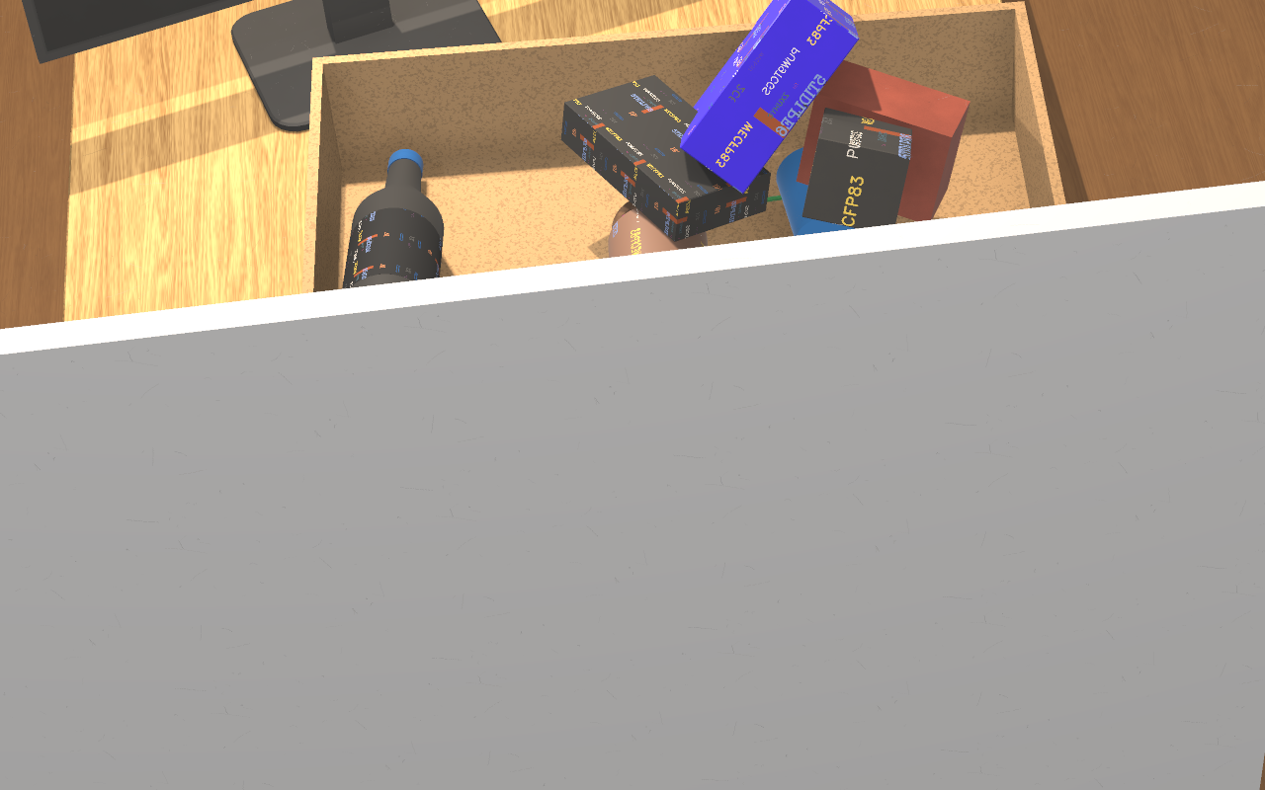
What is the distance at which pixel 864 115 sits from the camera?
2385 mm

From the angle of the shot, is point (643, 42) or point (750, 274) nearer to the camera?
point (750, 274)

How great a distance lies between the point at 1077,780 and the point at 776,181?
71.6cm

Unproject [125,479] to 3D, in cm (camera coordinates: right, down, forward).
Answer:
(-29.2, 4.9, 174.1)

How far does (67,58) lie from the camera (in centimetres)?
373.4

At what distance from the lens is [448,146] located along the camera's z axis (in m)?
2.620

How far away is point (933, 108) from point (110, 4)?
0.724 metres

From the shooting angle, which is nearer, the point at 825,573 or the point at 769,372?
the point at 769,372

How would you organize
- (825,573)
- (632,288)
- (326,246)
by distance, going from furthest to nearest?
(326,246) → (825,573) → (632,288)

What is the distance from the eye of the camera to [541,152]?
2627 mm

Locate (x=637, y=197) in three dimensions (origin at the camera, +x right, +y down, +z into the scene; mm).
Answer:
(4, -157, 2414)

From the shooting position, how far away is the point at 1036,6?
3.679 meters

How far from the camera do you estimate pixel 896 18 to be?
253.7 centimetres

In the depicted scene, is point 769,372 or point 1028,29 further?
point 1028,29

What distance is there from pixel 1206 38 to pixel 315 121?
1.481 metres

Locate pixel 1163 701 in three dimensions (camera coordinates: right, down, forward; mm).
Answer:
(350, 202, 1994)

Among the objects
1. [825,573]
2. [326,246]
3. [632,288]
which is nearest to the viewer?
[632,288]

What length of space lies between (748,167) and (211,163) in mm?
535

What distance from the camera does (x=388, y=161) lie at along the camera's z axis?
2.597 m

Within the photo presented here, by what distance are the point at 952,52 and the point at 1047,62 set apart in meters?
1.068

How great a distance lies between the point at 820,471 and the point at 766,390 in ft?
0.266

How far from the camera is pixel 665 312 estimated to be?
5.531ft

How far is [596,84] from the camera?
2.576 metres
